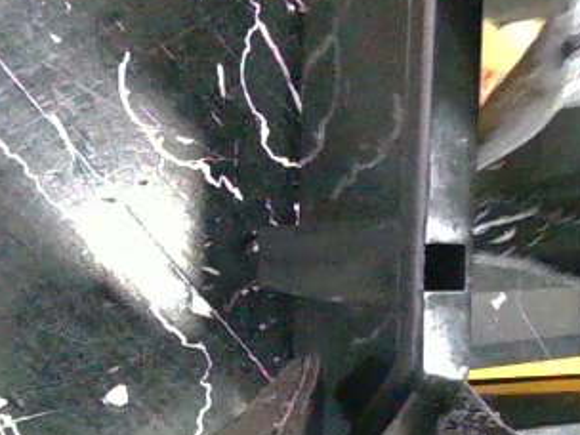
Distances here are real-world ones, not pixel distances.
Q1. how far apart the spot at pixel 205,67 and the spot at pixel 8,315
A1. It comes to 6.9 centimeters.

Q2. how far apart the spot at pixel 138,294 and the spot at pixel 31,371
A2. It comes to 2.7 centimeters.

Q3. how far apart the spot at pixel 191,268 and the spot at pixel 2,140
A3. It comes to 4.7 centimeters.

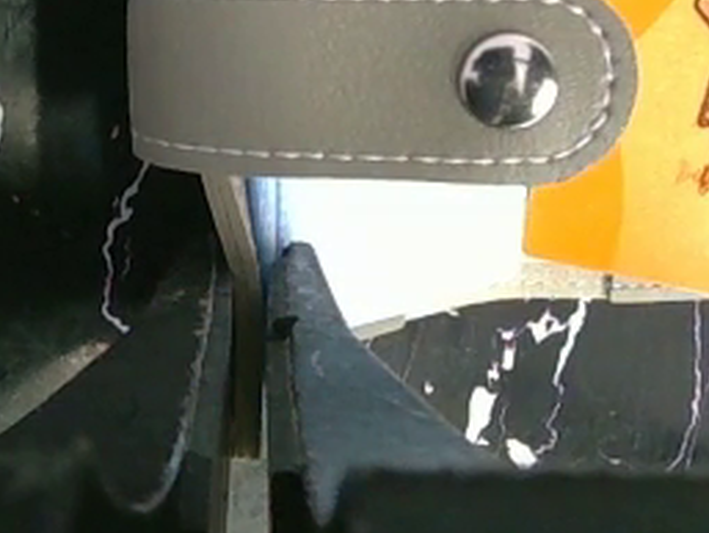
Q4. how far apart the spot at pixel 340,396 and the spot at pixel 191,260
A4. It comes to 4.6 centimeters.

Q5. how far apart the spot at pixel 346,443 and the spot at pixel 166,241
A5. It comes to 7.2 centimeters.

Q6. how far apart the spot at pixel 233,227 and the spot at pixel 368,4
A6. It comes to 3.5 centimeters.

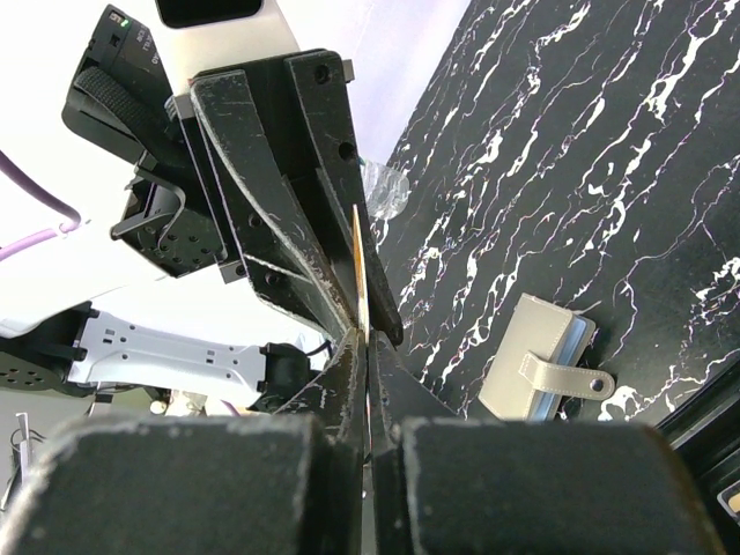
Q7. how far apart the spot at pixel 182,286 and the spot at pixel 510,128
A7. It comes to 61.3 centimeters.

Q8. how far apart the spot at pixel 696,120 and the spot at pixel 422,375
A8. It comes to 34.7 centimeters.

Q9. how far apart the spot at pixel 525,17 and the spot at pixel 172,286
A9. It comes to 68.4 centimeters.

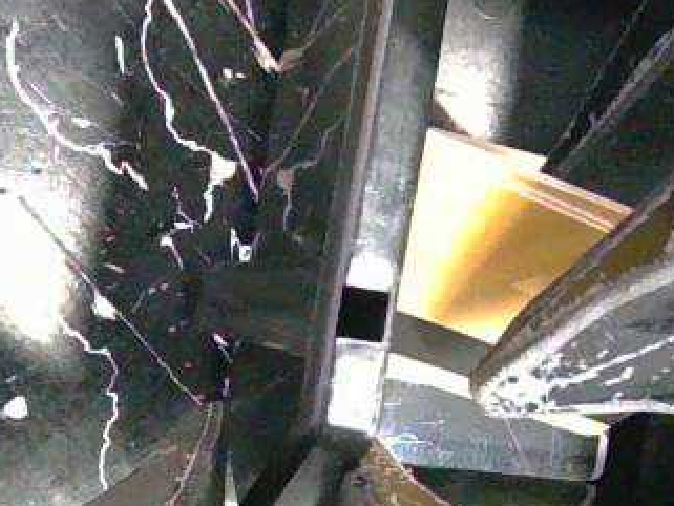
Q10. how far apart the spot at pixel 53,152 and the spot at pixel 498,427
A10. It comes to 11.6 centimeters.

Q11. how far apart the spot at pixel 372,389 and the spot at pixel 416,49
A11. It comes to 4.5 centimeters.

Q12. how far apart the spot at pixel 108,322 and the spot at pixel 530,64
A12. It comes to 12.6 centimeters.

